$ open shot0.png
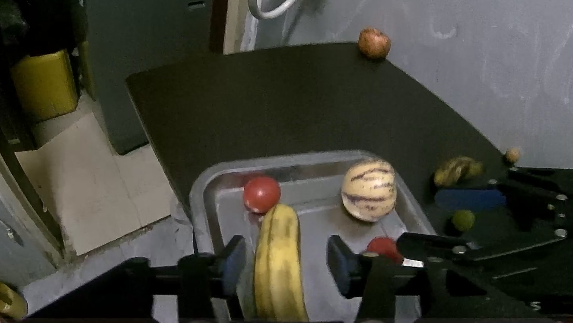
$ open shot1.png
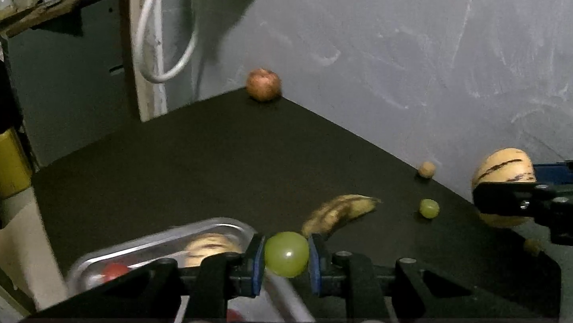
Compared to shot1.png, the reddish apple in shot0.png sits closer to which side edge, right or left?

Right.

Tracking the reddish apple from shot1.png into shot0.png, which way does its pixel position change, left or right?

Right.

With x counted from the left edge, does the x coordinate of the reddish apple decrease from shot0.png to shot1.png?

Yes.

